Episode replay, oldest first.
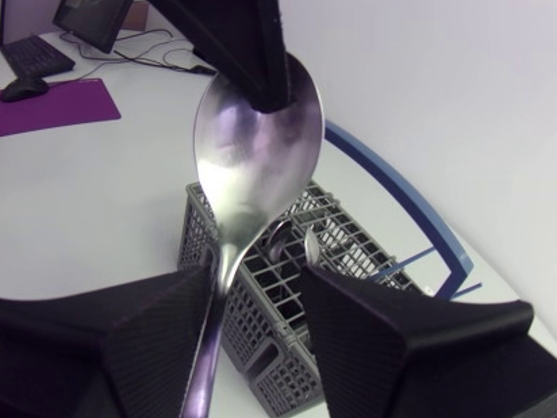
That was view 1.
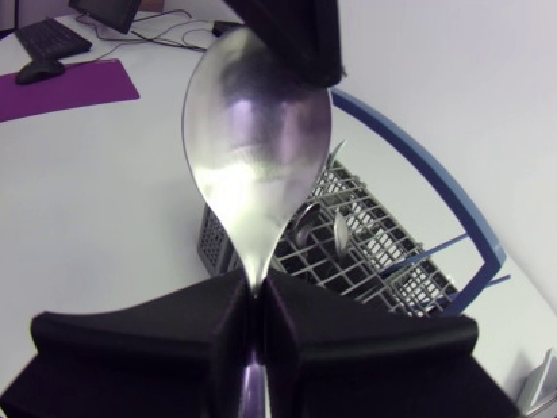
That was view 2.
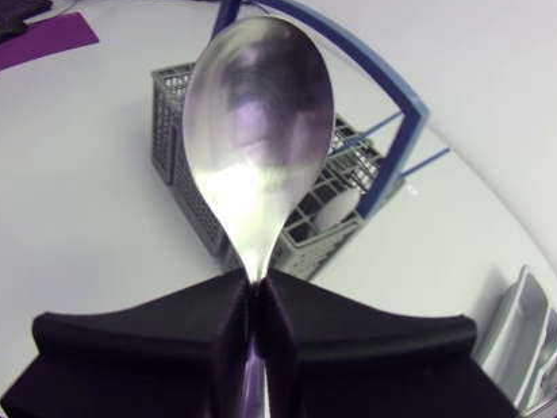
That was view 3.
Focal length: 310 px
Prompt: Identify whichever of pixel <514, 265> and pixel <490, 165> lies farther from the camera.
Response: That would be pixel <490, 165>.

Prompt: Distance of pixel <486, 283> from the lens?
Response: That's 0.39 m.

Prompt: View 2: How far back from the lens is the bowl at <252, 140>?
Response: The camera is 0.09 m from the bowl at <252, 140>.

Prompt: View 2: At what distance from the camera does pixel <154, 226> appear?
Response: Its depth is about 0.34 m.

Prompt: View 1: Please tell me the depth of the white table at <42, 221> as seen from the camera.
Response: I'd estimate 0.31 m.

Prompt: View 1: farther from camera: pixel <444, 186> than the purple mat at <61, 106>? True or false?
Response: true

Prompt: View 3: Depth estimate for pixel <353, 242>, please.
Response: I'd say 0.36 m.

